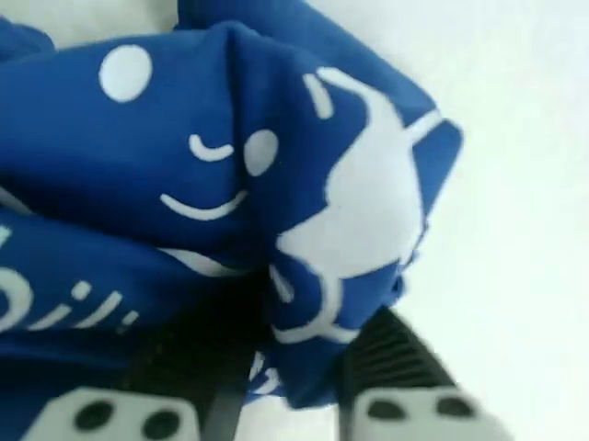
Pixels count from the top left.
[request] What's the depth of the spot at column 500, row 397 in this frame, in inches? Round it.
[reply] 6 in.
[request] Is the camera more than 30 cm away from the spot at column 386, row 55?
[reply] No.
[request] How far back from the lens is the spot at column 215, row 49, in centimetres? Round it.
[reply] 10 cm.
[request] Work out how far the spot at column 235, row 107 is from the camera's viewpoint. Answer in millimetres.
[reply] 106 mm.
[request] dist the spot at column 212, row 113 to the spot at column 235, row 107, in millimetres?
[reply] 6 mm.
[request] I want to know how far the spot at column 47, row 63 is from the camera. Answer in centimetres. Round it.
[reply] 9 cm.
